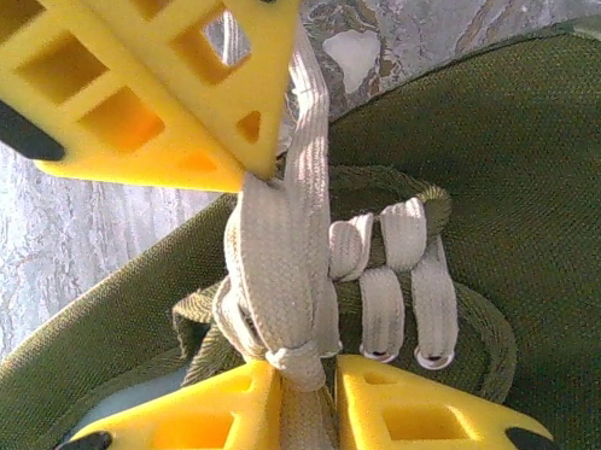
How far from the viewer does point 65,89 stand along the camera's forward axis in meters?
0.069

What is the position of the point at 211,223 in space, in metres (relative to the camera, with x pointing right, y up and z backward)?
(-0.025, 0.000, -0.131)

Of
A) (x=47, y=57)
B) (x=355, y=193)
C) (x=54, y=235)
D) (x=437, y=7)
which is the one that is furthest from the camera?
(x=54, y=235)

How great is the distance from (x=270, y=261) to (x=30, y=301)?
0.162 metres

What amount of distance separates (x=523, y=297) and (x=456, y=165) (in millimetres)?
34

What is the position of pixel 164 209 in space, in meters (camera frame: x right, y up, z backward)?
(-0.051, 0.006, -0.179)

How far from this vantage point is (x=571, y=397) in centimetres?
9.6

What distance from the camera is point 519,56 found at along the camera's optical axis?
0.356 feet

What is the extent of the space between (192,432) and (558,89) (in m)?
0.103

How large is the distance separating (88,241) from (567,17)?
0.186 meters

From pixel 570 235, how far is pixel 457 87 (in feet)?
0.141

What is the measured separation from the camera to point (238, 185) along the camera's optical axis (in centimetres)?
8.9

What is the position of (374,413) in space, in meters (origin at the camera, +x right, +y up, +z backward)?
(0.011, -0.027, -0.070)

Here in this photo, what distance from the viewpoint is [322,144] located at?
0.100 meters

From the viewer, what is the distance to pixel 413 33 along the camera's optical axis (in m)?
0.149

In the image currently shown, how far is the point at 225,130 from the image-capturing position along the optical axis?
7.9cm

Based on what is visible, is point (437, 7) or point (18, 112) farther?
point (437, 7)

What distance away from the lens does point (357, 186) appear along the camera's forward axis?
0.125m

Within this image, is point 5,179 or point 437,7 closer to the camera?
point 437,7

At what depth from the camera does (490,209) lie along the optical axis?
0.348ft

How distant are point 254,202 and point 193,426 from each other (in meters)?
0.038

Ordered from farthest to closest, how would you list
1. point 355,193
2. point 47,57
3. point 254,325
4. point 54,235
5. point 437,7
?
point 54,235, point 437,7, point 355,193, point 254,325, point 47,57

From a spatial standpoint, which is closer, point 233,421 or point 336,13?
point 233,421
